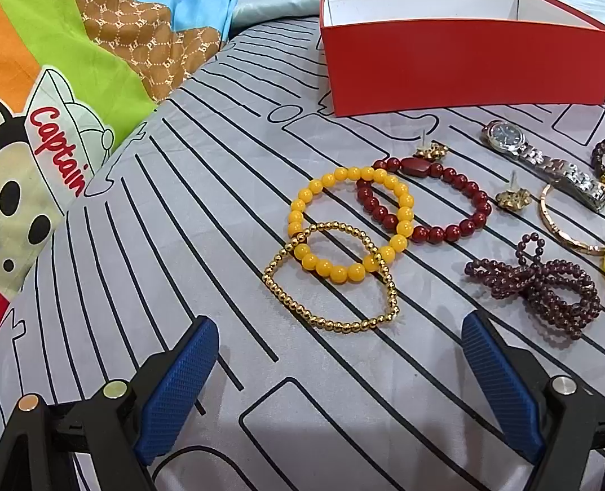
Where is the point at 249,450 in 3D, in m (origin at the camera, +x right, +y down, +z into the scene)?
(-0.021, 0.076, 0.111)

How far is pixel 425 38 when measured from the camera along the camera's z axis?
17.3 centimetres

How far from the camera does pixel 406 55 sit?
0.185 m

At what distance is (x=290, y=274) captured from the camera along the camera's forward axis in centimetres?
15.7

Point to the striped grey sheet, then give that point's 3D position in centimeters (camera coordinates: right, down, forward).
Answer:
(123, 248), at (-10.9, 0.3, 19.0)

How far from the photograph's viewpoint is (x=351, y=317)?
0.449ft

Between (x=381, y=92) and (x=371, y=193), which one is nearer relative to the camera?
(x=371, y=193)

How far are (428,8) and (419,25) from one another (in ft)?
0.622

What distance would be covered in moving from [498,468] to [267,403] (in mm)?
87

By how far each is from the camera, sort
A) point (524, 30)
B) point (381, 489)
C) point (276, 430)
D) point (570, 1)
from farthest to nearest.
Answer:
point (570, 1)
point (524, 30)
point (276, 430)
point (381, 489)

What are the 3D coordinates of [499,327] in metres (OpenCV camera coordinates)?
(0.076, 0.034, 0.118)

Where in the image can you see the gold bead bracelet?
(331, 277)

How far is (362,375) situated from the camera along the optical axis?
0.396 feet

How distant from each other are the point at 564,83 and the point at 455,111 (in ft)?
0.307

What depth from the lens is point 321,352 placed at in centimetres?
13.0

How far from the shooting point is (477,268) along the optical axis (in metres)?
0.127

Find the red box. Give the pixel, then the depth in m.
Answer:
[467, 70], 0.186 m

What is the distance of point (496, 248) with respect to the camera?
14.1 cm

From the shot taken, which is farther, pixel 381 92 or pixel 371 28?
pixel 381 92

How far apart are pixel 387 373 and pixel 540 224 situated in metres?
0.106
